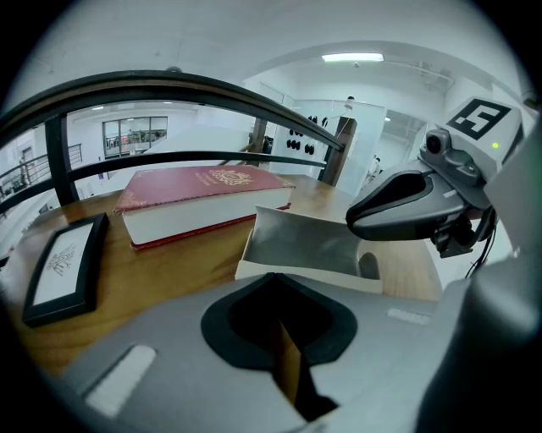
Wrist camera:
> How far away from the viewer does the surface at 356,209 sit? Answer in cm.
11.7 centimetres
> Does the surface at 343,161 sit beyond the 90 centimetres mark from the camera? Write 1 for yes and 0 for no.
1
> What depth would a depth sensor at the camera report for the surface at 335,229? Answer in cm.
15.0 centimetres
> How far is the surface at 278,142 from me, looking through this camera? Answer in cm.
353.1 centimetres
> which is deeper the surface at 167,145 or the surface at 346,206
the surface at 167,145
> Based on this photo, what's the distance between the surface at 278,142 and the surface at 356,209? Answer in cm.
403.4 centimetres
